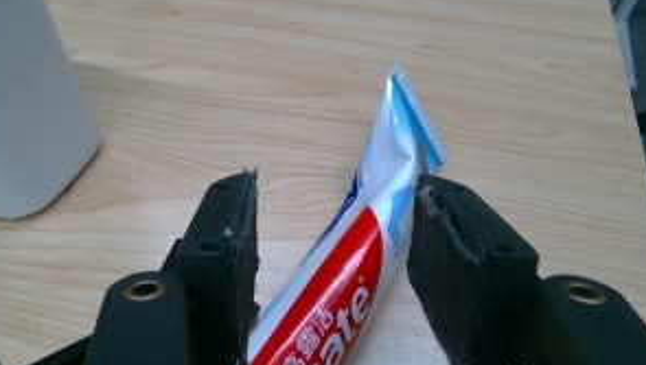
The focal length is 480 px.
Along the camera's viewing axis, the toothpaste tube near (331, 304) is 0.15 m out.
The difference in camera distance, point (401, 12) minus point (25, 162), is 0.14 m.
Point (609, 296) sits 0.07 m from the camera.
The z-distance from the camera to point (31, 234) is 0.21 m.
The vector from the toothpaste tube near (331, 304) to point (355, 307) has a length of 0.01 m.
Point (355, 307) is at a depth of 0.15 m.
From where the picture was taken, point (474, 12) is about 0.34 m away.
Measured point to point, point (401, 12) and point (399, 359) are 0.25 m apart.
